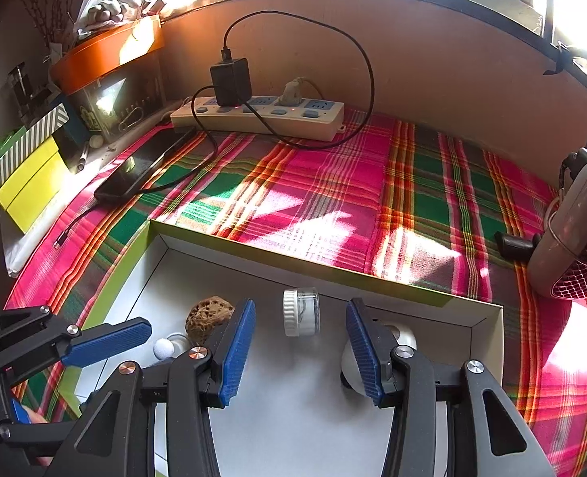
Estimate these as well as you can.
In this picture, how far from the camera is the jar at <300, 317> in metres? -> 0.122 m
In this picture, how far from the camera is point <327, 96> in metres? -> 0.342 m
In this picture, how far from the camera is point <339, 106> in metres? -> 0.284 m
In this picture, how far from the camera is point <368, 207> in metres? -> 0.206 m
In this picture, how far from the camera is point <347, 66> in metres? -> 0.295 m
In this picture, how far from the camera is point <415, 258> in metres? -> 0.169 m
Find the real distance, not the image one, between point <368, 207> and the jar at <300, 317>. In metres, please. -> 0.124 m
